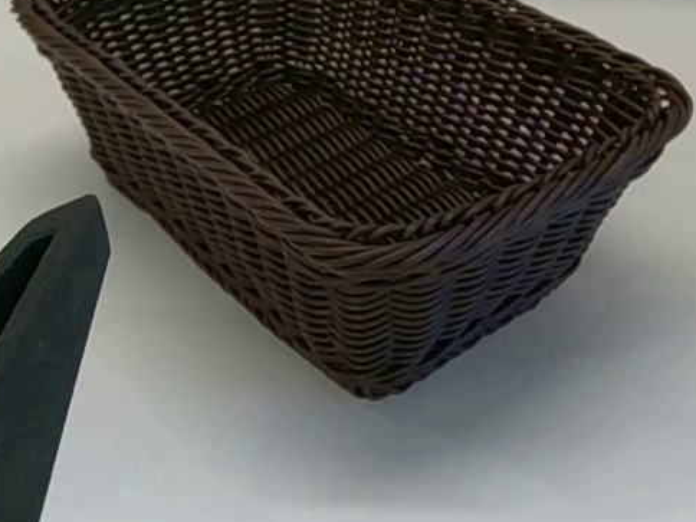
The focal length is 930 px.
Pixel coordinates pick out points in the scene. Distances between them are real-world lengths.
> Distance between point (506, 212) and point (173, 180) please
~6.1 inches
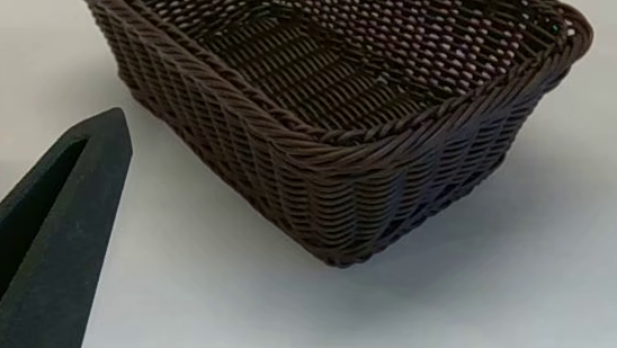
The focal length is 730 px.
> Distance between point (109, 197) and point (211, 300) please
~9.9 inches
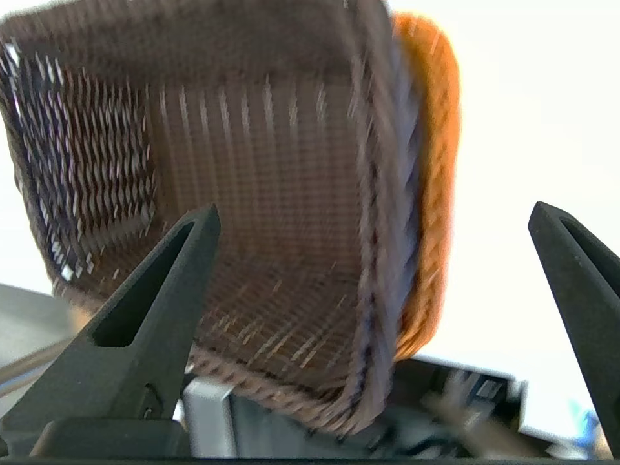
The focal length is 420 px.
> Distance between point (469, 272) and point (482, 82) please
~6.3 inches
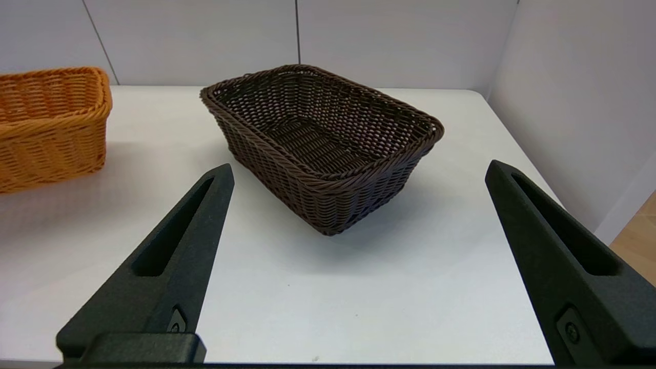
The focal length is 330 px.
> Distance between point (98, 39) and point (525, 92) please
~32.8 inches
